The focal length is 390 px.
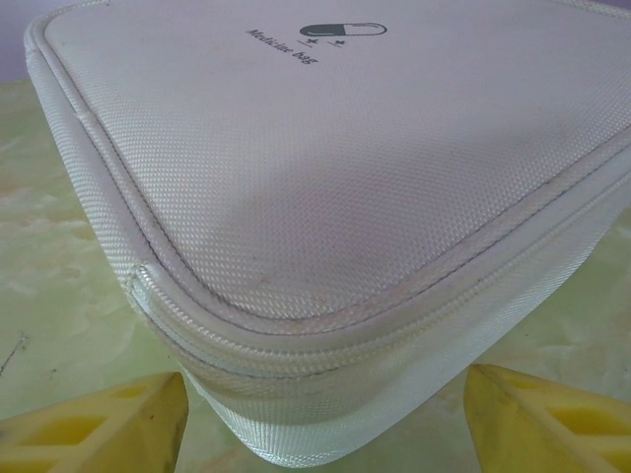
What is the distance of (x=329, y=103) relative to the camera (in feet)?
0.43

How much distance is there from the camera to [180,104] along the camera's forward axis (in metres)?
0.14

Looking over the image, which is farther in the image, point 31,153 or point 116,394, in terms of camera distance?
point 31,153

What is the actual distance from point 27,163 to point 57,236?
0.295ft

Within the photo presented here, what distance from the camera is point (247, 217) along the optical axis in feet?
0.32

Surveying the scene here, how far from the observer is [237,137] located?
0.12 m

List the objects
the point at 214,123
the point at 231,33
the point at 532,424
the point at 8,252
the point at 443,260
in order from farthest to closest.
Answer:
the point at 8,252, the point at 231,33, the point at 214,123, the point at 443,260, the point at 532,424

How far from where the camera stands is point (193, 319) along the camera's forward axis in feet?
0.26

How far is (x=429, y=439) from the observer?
0.473ft

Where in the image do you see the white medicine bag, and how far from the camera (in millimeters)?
[325, 197], 100 millimeters

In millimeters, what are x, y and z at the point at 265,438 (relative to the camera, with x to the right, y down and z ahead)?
(-15, 58, 111)

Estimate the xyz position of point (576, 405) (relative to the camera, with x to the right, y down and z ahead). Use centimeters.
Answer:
(4.8, 3.1, 7.0)

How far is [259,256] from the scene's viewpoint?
0.292ft

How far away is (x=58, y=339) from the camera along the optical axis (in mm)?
177

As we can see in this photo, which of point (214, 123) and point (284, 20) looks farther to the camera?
point (284, 20)

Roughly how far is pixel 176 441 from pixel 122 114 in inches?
4.28

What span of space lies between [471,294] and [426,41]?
0.12m

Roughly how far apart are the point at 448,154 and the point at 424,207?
0.92 inches
